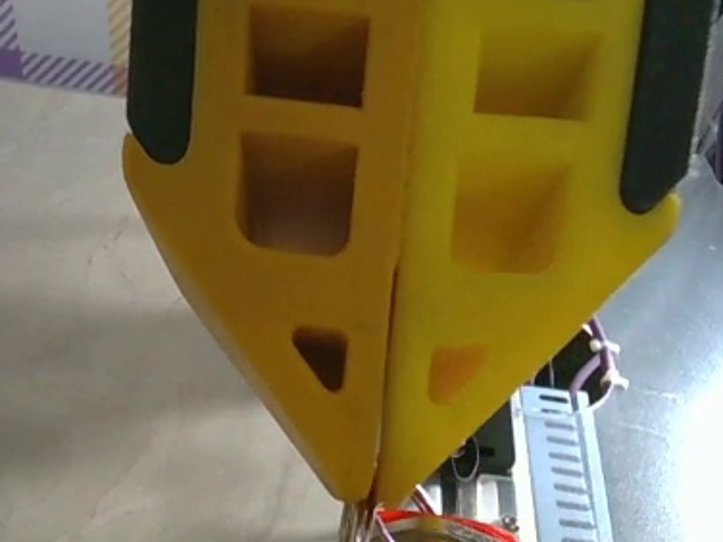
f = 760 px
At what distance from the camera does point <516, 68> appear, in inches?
About 2.8 in.
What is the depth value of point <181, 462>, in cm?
The depth is 38.1 cm.
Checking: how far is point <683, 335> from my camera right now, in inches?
Roughly 20.3 in.
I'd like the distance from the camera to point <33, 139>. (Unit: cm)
The depth is 58.2 cm.
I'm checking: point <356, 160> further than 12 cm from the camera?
no
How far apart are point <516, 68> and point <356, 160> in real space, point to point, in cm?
Best guess: 1.7 cm.
